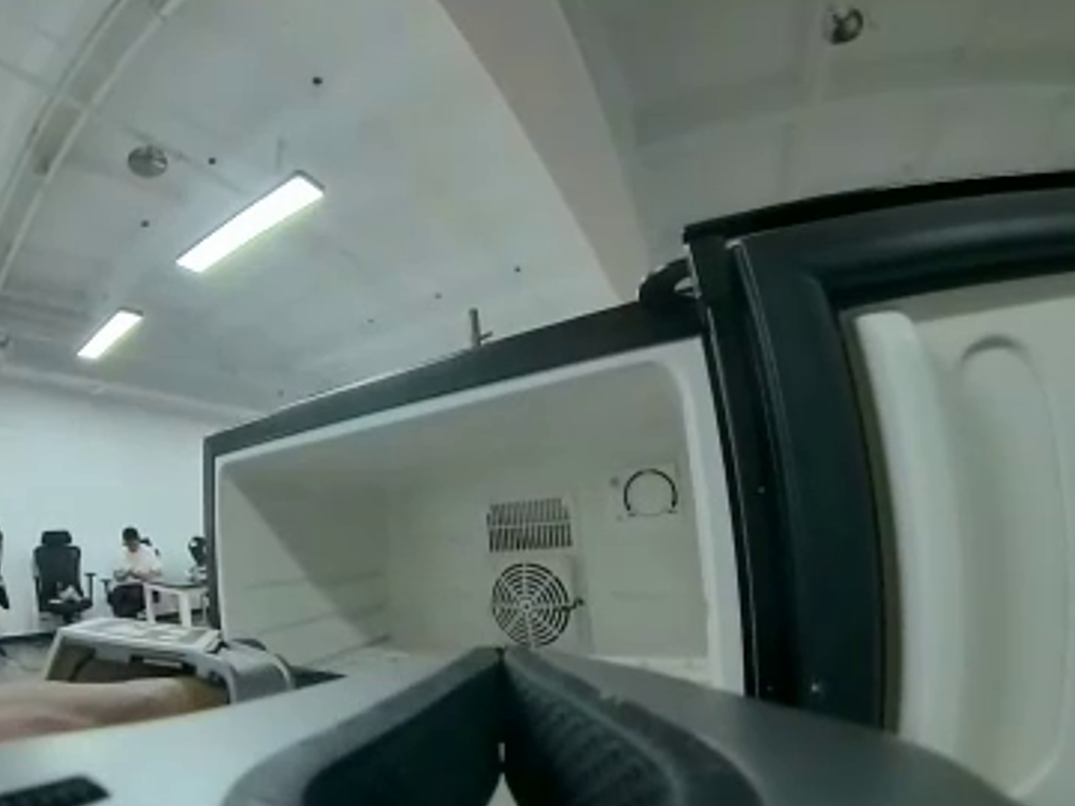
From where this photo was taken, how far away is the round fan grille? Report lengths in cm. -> Approximately 40.0cm
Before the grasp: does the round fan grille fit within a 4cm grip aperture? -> No
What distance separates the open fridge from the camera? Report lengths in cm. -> Approximately 46.5cm
